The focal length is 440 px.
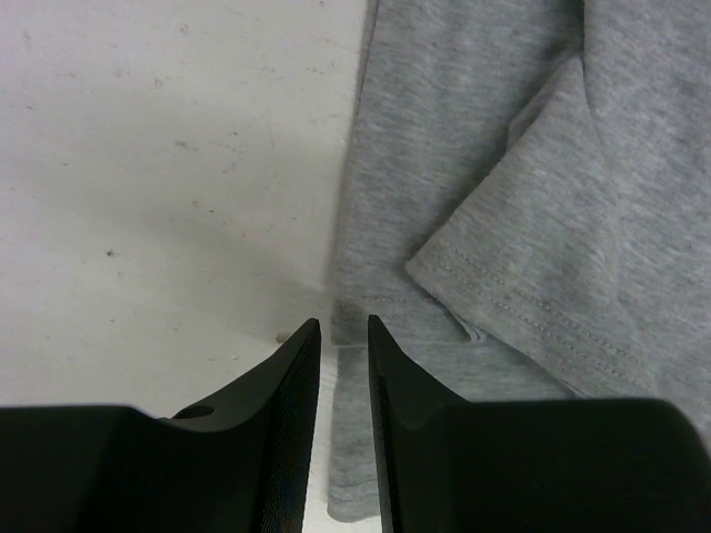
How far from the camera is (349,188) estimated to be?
15.1 cm

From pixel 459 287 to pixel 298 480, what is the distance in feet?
0.240

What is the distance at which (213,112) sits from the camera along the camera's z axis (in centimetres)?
14.6

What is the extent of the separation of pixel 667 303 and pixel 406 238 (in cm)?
9.6

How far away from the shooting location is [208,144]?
0.148 meters

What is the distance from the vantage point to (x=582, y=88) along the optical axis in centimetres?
12.0

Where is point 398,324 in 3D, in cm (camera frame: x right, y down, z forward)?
(1.5, 2.0, 16.5)

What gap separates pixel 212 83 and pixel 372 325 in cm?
9.5

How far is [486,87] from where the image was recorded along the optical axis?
0.473ft

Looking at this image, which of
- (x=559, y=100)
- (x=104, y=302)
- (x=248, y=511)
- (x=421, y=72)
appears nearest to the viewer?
(x=248, y=511)

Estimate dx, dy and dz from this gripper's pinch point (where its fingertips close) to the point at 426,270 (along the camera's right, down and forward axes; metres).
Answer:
(0.027, -0.019, -0.007)

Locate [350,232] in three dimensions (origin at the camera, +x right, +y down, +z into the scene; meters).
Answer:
(-0.002, -0.013, 0.155)

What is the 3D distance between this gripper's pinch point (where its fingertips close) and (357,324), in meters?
0.016

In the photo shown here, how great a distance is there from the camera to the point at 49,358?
16.8cm

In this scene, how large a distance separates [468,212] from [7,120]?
156 millimetres

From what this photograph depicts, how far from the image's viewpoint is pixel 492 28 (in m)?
0.139

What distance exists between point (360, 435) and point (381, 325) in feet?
0.214

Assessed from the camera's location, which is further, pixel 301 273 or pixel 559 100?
pixel 301 273

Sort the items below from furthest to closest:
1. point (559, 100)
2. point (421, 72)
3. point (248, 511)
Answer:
point (421, 72)
point (559, 100)
point (248, 511)

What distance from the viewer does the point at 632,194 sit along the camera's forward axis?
13.5cm

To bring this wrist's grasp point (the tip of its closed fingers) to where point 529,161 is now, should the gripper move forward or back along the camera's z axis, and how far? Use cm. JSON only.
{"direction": "back", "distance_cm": 2.4}

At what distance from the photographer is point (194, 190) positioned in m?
0.152

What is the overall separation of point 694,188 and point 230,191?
151mm

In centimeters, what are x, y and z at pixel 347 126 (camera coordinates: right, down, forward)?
(-0.3, -4.9, 14.8)

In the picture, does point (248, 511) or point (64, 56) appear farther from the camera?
point (64, 56)

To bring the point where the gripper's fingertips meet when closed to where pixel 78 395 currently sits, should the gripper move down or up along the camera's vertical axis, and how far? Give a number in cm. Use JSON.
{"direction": "down", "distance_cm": 3.1}
